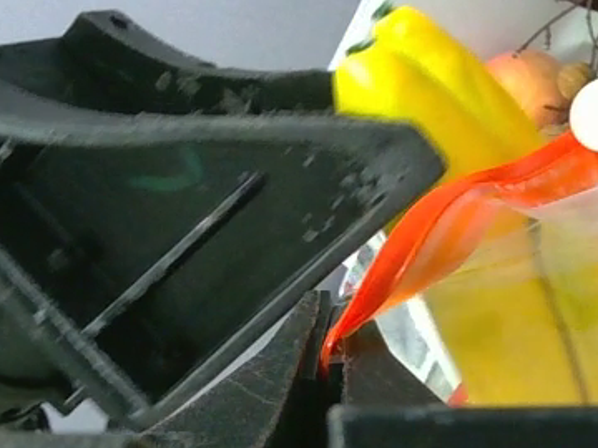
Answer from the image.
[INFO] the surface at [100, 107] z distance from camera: 21 centimetres
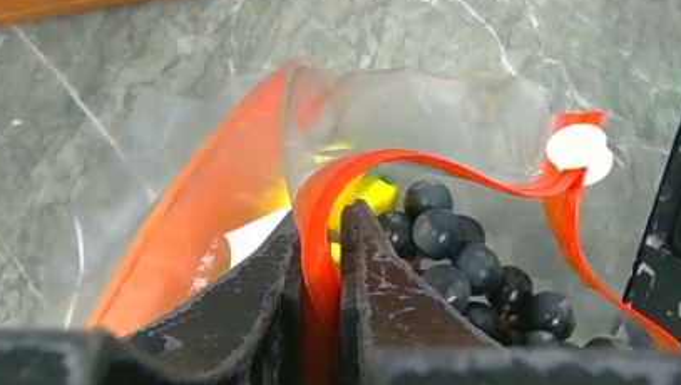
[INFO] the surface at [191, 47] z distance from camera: 43 centimetres
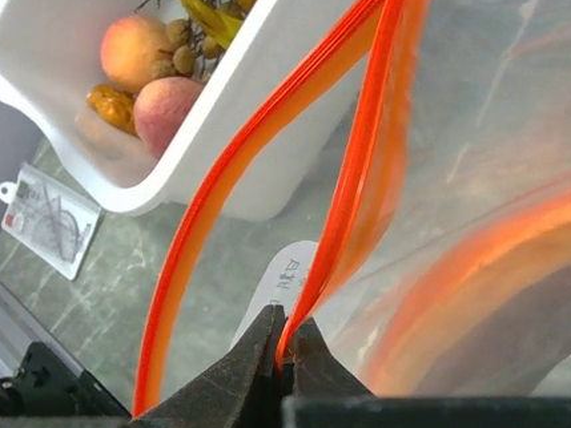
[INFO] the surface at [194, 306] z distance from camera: 49 centimetres
